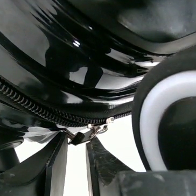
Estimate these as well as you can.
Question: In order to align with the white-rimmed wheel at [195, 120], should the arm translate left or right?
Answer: Right

